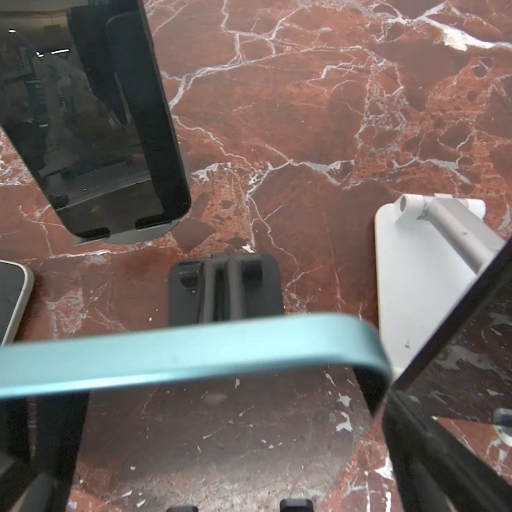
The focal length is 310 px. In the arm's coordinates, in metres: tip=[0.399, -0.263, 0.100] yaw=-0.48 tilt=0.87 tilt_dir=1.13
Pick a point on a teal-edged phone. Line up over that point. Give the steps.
Teal-edged phone: pixel (167, 357)
Going straight down, the gripper lands at: (237, 396)
Gap right in the image ≈ -0.006 m
Gap up in the image ≈ 0.012 m
Image right, in the arm's axes = (cos(yaw), sin(yaw)) = (cos(-0.48), sin(-0.48)) = (0.887, -0.462)
Image up, in the arm's axes = (-sin(yaw), cos(yaw)) = (0.462, 0.887)
Move = gap right × image right + gap up × image up = -0.006 × (0.887, -0.462) + 0.012 × (0.462, 0.887) = (0.000, 0.013) m
Target = tip + move = (0.399, -0.263) + (0.000, 0.013) = (0.399, -0.250) m
Length of the move = √(0.000² + 0.013²) = 0.013 m
Already lined up (within 0.02 m)? 0.013 < 0.02, so yes
